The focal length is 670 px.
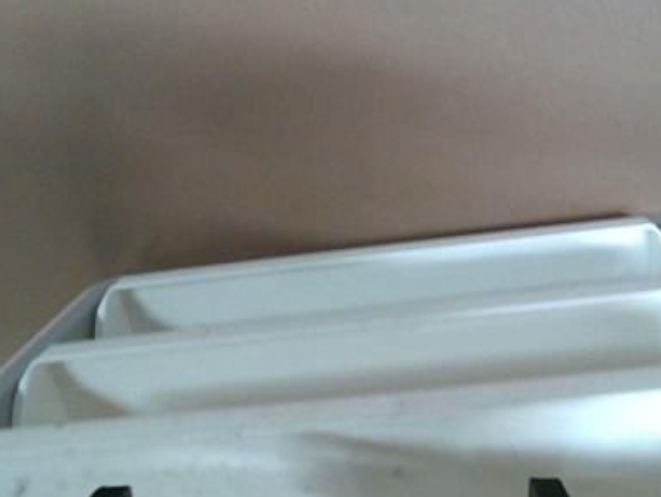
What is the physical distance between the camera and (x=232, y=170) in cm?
31.5

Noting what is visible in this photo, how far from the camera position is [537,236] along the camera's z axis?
29.3 cm

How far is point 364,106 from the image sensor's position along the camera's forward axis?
11.68 inches

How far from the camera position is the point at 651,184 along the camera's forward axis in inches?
11.60

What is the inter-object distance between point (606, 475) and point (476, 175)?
161 millimetres

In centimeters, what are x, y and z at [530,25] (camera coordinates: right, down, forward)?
(8.4, -9.4, 27.5)

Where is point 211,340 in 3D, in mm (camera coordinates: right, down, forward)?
(-44, 34, 255)

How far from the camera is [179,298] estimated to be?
32.3 cm

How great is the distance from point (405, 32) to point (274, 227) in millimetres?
109

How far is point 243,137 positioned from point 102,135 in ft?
0.21

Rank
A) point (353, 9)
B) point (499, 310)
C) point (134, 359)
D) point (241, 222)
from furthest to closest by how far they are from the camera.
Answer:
point (241, 222) > point (353, 9) > point (134, 359) > point (499, 310)

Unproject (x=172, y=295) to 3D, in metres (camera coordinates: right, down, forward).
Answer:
(-0.074, 0.022, 0.323)

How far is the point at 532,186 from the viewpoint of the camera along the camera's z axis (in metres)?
0.30

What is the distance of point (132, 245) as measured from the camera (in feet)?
1.10

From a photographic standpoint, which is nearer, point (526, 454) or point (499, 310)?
point (526, 454)

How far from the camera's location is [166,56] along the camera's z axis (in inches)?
11.72

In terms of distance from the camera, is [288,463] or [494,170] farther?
[494,170]

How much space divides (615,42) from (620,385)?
0.17 metres

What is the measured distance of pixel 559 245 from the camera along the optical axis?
28.9cm

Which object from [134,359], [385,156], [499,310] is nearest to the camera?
[499,310]

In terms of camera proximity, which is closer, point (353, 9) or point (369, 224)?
point (353, 9)

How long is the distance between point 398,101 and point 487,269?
8.4 centimetres

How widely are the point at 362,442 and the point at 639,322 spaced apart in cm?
11.2
